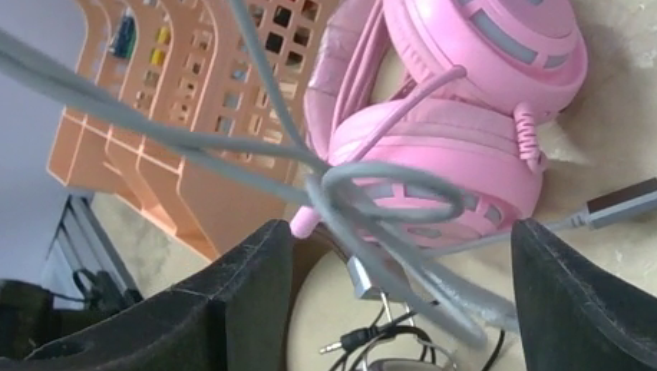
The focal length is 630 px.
- the surface at [93, 277] vs the surface at [125, 95] depth delta: 0.15 m
- the surface at [124, 32] vs the surface at [594, 221] depth delta: 0.35 m
- the surface at [138, 252] vs the surface at [19, 334] depth delta: 0.11 m
- the surface at [532, 113] depth estimate: 0.26 m
